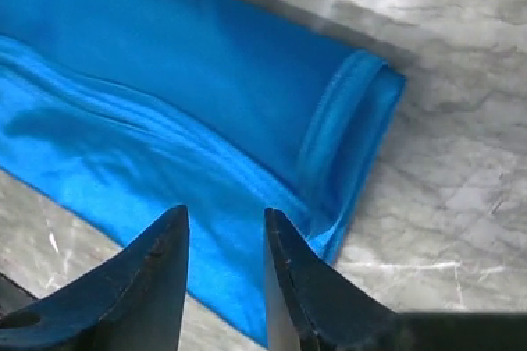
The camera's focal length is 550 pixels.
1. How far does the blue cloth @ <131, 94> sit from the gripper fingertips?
0.093 meters
